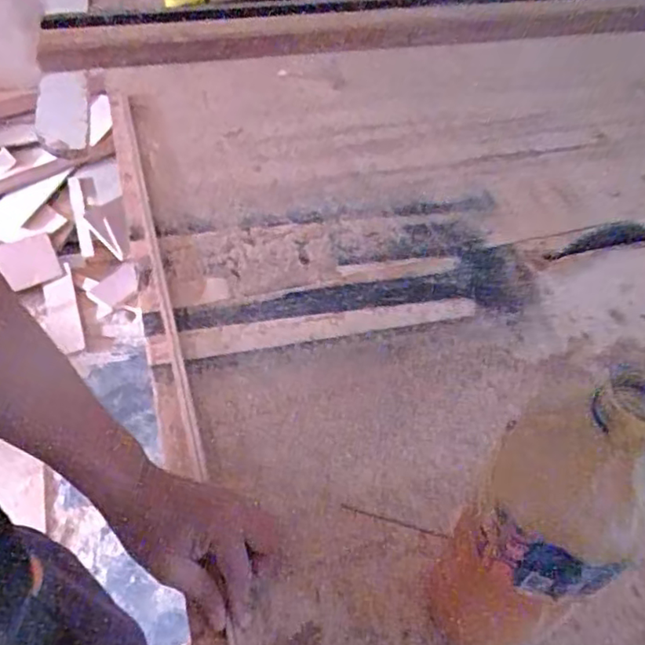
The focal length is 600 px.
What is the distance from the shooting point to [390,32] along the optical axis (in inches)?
39.51

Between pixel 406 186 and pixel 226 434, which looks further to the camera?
pixel 406 186

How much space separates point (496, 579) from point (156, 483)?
284mm

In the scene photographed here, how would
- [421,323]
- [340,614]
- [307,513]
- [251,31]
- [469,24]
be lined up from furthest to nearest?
[469,24]
[251,31]
[421,323]
[307,513]
[340,614]

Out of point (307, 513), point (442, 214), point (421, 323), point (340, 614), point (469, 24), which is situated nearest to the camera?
point (340, 614)

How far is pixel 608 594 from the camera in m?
0.481

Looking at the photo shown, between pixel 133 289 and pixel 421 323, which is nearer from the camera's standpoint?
pixel 421 323

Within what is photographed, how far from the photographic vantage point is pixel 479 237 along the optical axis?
28.72 inches

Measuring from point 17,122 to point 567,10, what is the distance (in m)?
1.503

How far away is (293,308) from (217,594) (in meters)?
0.304

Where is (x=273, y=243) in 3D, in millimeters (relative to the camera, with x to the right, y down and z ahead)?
(-59, -95, 717)

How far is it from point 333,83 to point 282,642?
0.742 metres

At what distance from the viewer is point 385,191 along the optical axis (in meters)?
0.763

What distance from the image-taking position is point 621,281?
2.231 feet

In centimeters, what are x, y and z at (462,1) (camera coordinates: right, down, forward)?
(23.3, -53.3, 99.6)

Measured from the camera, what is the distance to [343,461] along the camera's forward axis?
0.547m

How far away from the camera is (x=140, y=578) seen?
1194 mm

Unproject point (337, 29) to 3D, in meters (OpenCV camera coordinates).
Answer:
(0.026, -0.503, 1.027)

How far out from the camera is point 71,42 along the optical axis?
3.155 feet

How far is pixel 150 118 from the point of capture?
840 mm

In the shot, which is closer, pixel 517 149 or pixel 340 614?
pixel 340 614

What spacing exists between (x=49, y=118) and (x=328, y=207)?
0.444 m
